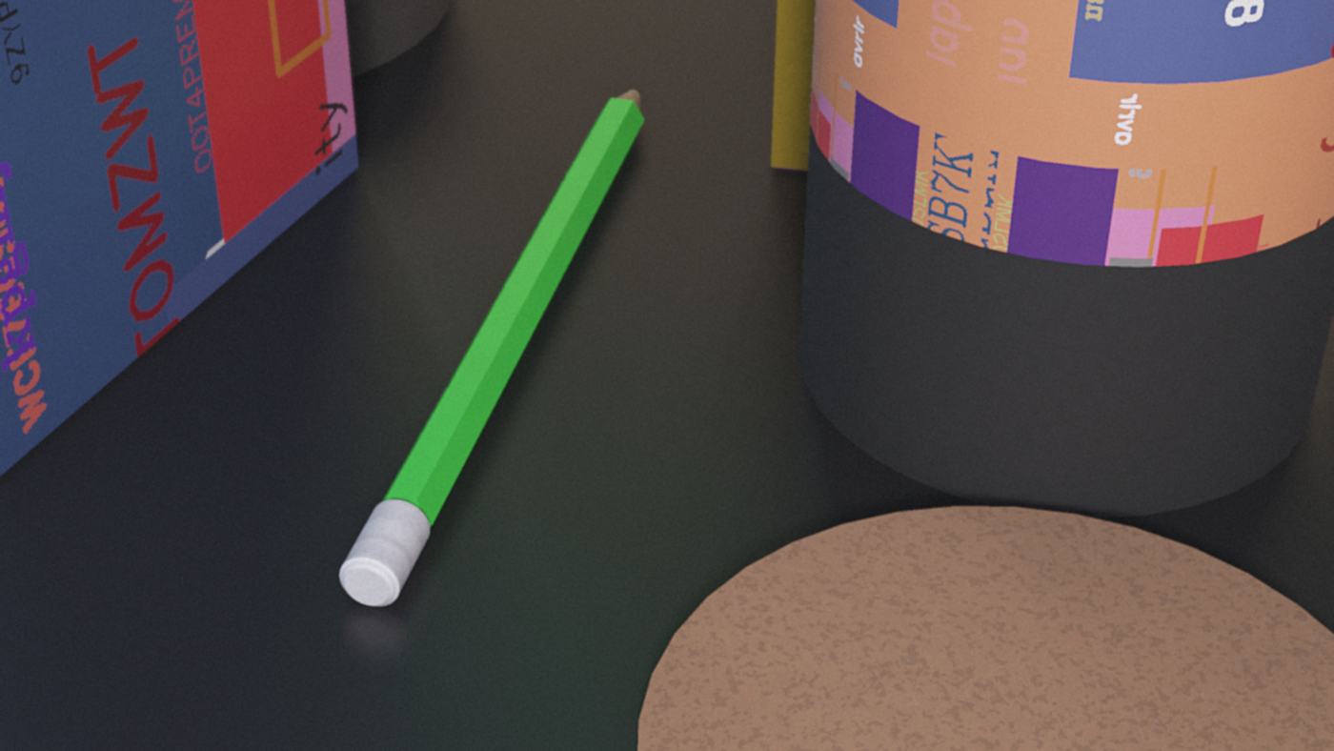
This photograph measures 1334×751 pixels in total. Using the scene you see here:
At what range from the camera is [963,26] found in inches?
10.06

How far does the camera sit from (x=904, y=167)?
27.2cm

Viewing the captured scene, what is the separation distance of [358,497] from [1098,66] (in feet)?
0.375

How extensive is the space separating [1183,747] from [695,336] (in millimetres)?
107

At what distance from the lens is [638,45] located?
406mm

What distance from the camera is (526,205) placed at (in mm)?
356

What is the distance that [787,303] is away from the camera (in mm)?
332

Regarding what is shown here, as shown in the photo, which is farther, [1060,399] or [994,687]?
[1060,399]

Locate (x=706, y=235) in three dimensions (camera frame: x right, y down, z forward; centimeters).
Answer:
(0.6, -2.3, 34.9)

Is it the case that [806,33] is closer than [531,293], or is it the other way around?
[531,293]

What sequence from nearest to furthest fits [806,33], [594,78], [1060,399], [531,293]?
1. [1060,399]
2. [531,293]
3. [806,33]
4. [594,78]

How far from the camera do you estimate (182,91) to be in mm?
312

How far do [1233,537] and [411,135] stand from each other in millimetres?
164

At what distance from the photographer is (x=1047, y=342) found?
274 mm

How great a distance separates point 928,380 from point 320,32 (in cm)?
12.1

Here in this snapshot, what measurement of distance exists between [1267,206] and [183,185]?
0.156 m

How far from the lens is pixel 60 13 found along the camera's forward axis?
0.282 m

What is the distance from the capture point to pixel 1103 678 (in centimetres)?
25.7

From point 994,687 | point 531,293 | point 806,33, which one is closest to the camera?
point 994,687

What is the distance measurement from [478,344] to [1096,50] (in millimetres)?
103

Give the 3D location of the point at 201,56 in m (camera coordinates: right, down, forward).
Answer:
(-0.068, -0.047, 0.314)

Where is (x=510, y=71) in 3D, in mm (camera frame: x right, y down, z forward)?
(-29, -57, 397)
